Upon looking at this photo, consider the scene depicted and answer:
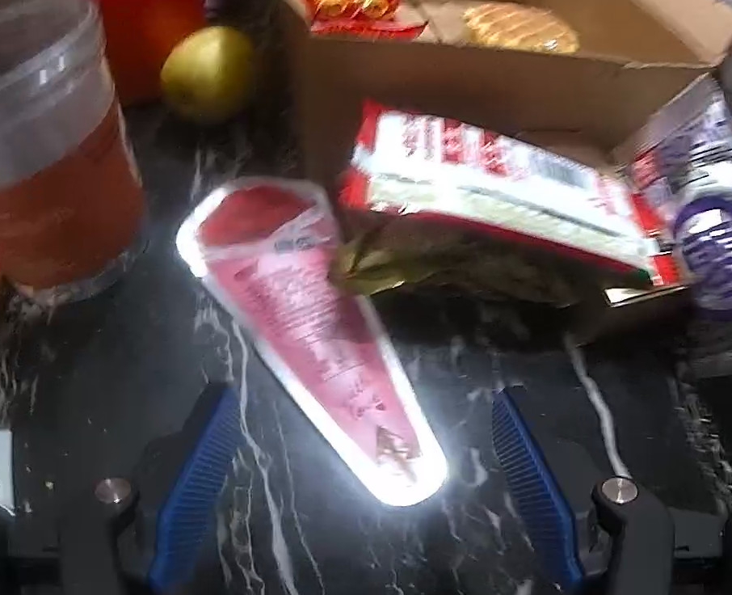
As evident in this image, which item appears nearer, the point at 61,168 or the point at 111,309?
the point at 61,168

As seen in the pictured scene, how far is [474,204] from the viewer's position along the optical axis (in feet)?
0.542

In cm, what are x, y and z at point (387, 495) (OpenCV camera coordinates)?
(0.8, 6.9, 16.5)

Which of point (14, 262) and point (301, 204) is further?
point (301, 204)

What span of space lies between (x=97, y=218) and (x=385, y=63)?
0.423 feet

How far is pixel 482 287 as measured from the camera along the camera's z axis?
19.9cm

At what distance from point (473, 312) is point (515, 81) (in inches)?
4.05

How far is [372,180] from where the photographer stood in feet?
0.536

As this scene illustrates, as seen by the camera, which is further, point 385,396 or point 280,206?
point 280,206

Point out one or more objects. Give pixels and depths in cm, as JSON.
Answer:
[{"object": "open cardboard box", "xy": [493, 80], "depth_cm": 19.3}, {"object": "pink cone-shaped packet", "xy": [313, 322], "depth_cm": 18.7}, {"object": "silver-purple bag", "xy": [727, 250], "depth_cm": 16.5}, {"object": "yellow fruit", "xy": [206, 72], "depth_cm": 22.3}, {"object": "red-and-white flat pack", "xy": [493, 185], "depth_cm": 17.1}, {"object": "round yellow waffle snack", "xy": [519, 27], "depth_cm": 31.0}]

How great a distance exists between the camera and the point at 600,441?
0.182 meters

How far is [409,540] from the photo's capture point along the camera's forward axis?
0.516 ft

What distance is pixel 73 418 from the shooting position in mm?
165

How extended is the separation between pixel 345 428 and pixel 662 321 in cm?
15.7

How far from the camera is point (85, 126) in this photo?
0.474ft

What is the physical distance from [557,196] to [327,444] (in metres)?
0.127

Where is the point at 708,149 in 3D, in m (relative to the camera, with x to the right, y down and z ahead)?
(0.148, -0.061, 0.170)

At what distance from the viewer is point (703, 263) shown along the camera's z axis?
0.172 metres
